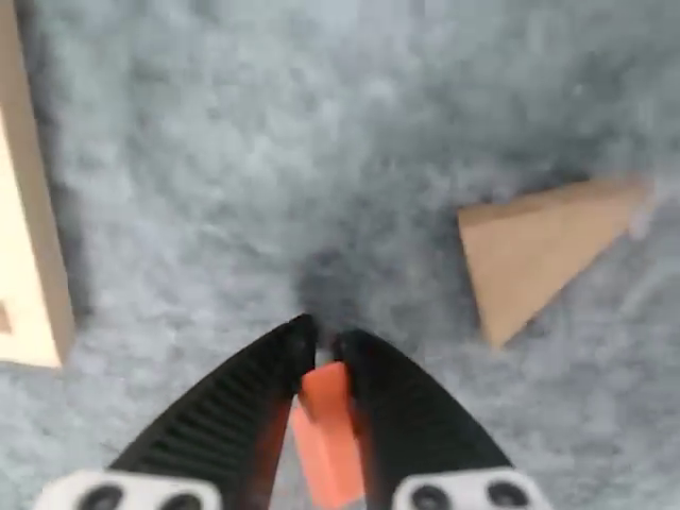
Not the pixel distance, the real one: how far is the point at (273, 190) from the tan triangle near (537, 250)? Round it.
Approximately 5 cm.
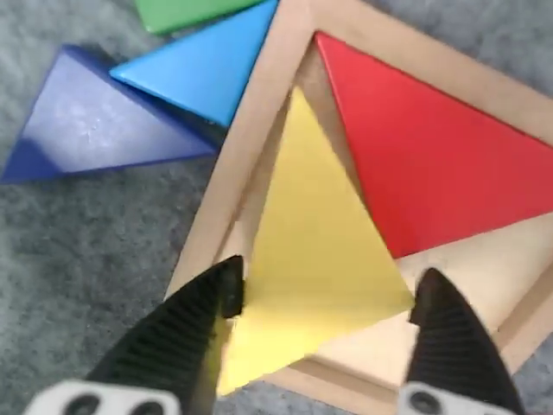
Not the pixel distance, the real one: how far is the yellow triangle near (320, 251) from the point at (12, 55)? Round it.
Approximately 10 cm.
